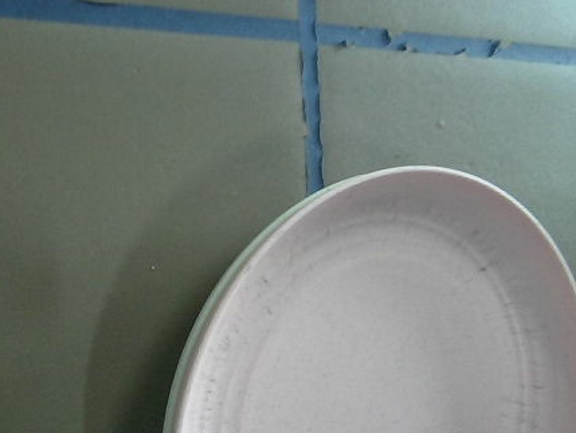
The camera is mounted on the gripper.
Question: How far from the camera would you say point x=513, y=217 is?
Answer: 29.8cm

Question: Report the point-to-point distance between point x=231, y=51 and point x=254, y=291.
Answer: 10.5cm

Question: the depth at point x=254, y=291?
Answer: 24.6cm

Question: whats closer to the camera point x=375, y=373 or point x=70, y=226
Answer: Point x=70, y=226

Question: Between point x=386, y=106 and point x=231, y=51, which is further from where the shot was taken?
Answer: Point x=386, y=106

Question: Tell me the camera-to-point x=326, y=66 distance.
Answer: 29.7cm

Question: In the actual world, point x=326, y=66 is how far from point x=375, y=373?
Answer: 14.4cm

